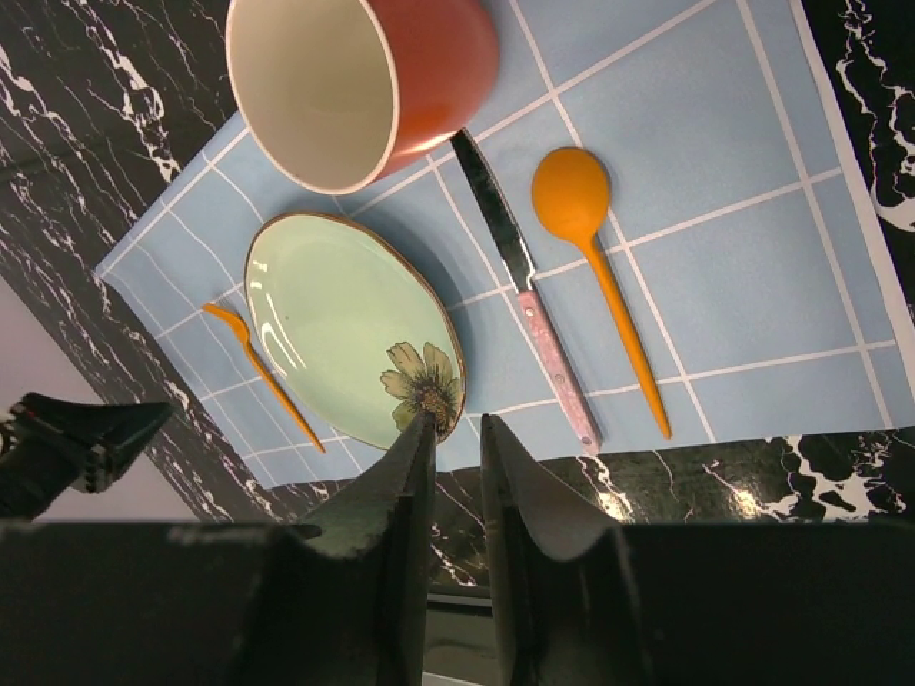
(1) Which side edge of the image does the slim orange utensil @ (226, 315) manage to be nearer to than the spoon @ (569, 189), right or left?
Solution: left
(2) Which side of centre would the slim orange utensil @ (226, 315) appear on in a copy of this photo wrongly mirrored left-to-right once, right or left?
Solution: right
(3) If a function returns true when its first argument is farther from the camera, does `check(the spoon @ (569, 189), the slim orange utensil @ (226, 315))` return true?
Solution: no
